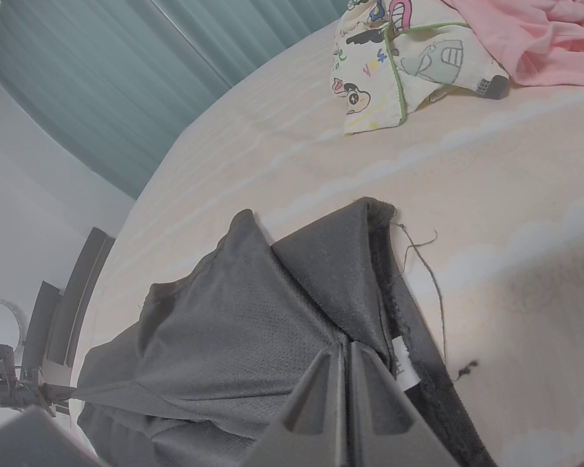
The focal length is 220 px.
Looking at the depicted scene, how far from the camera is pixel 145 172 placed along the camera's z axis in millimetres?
1995

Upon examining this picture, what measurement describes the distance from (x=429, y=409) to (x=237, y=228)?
0.531 feet

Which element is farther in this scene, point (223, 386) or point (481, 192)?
point (223, 386)

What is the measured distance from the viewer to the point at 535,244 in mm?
57

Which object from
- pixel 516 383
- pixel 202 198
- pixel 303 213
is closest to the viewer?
pixel 516 383

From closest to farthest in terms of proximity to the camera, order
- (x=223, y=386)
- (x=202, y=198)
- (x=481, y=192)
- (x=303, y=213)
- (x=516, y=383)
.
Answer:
1. (x=516, y=383)
2. (x=481, y=192)
3. (x=223, y=386)
4. (x=303, y=213)
5. (x=202, y=198)

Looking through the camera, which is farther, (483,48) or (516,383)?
(483,48)

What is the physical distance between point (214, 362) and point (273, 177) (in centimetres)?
15.6

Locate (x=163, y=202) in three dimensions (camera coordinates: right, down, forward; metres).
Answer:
(-0.285, -0.066, 0.474)

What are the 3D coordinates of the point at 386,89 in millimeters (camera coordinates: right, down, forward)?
(70, -115, 147)

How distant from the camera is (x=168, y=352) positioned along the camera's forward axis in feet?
0.53

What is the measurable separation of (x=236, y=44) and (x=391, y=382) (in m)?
1.62

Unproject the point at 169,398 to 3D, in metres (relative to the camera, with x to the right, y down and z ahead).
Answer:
(-0.094, 0.116, 0.135)

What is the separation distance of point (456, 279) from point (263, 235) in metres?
0.13

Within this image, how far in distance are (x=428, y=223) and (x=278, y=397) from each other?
0.363ft

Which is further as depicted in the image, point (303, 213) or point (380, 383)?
point (303, 213)

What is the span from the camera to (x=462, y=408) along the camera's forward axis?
51mm

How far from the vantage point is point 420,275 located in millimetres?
85

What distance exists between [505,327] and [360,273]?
0.198 feet

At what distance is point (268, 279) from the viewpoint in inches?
4.97

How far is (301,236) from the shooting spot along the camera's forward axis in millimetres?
119

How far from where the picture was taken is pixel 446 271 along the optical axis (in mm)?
79

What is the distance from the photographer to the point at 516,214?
0.07 meters
